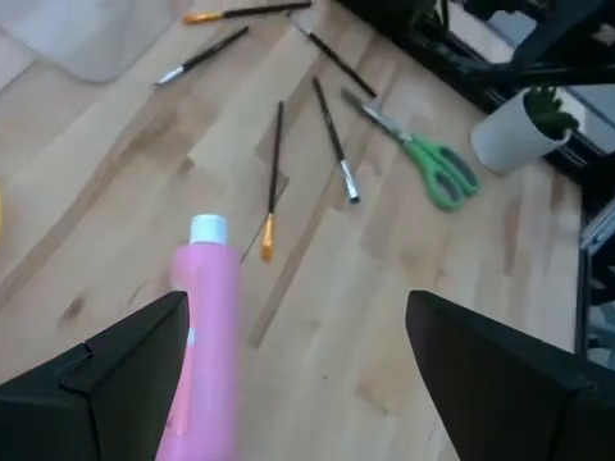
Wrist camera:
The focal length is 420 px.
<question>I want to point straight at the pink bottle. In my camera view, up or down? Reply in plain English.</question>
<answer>From the wrist cam's viewpoint, getting the tool on the pink bottle means going down.</answer>
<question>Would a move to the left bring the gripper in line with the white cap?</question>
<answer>Yep</answer>
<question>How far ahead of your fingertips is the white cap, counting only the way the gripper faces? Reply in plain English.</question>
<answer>The forward offset of the white cap from the gripper's fingertips along the gripper's pointing direction is 0.182 m.</answer>
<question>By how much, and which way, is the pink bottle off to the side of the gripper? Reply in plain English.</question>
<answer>I need to move sideways to line up with the pink bottle, and the move is 0.046 m left.</answer>
